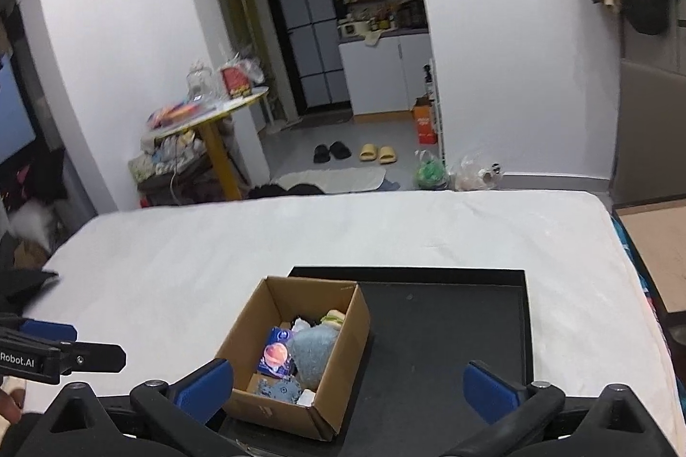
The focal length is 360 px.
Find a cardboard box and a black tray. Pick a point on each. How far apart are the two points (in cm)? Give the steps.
Cardboard box: pixel (279, 299), depth ≈ 57.1 cm
Black tray: pixel (434, 319), depth ≈ 55.1 cm
Offset across the image ≈ 24.7 cm
Depth offset = 57.1 - 55.1 = 2.0 cm
Total distance = √(offset across the image² + depth offset²) = √(24.7² + 2.0²) = 24.8 cm
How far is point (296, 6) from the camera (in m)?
2.728
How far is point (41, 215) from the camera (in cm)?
191.3
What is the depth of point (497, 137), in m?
1.574
